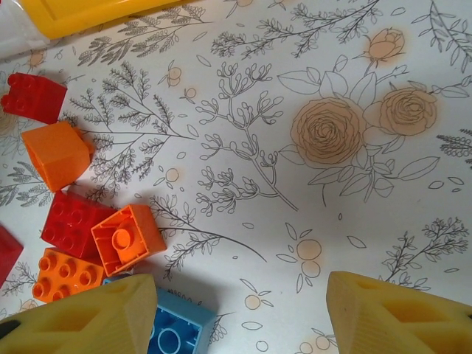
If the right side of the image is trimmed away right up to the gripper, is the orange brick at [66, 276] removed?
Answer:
no
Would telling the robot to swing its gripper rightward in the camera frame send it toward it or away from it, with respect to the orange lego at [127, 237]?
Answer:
away from it
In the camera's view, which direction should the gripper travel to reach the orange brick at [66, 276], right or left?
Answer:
left
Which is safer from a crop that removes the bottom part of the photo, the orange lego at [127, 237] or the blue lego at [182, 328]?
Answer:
the orange lego
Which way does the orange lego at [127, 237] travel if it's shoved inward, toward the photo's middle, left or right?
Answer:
right
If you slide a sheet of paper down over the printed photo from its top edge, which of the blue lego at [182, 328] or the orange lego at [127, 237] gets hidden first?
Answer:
the orange lego
